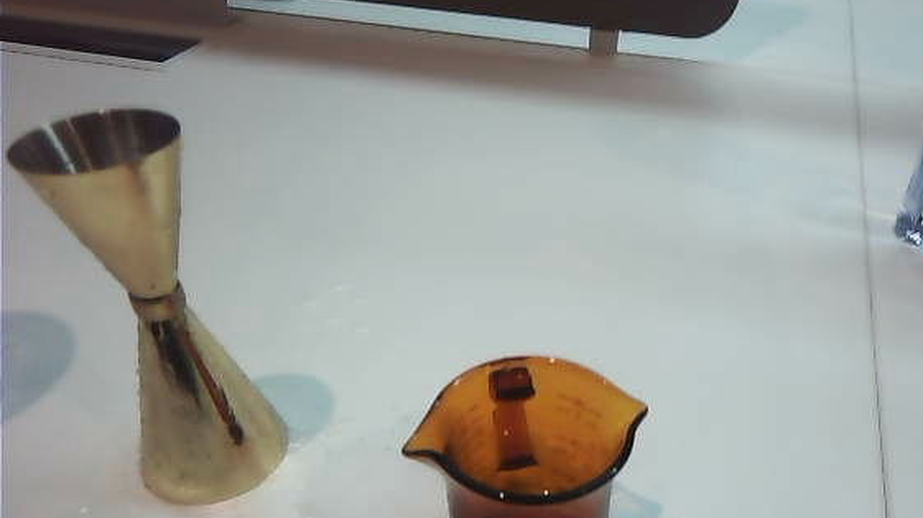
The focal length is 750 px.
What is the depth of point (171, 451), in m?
0.25
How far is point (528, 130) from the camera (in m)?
0.51
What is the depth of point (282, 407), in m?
0.30
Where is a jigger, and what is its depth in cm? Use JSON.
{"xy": [104, 166], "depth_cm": 20.5}
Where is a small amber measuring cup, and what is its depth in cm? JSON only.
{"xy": [528, 436], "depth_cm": 24.6}
